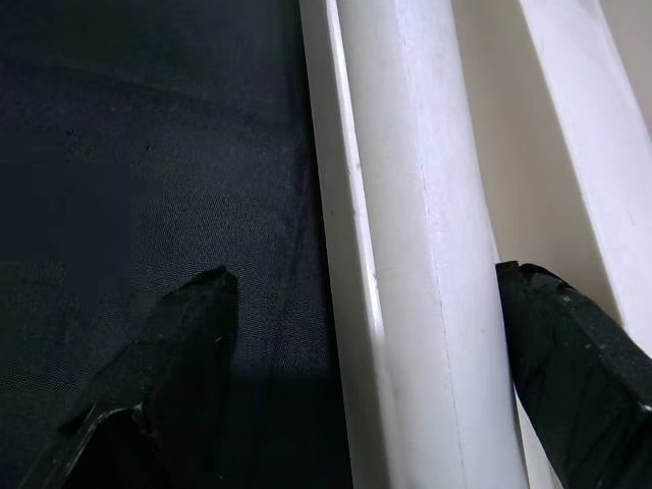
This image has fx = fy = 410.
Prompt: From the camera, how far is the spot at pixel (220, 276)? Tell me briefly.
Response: 9 cm from the camera.

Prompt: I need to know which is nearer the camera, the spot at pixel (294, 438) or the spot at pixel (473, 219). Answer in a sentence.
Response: The spot at pixel (473, 219) is closest.

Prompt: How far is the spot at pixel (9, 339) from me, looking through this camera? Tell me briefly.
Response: About 11 cm from the camera.

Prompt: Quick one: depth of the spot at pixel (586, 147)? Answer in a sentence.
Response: It's roughly 11 cm from the lens.

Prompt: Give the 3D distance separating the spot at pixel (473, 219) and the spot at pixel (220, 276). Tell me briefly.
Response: About 6 cm apart.

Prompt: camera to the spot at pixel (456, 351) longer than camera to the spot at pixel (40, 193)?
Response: no

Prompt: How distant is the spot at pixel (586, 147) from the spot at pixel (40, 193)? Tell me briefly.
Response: Looks like 16 cm.

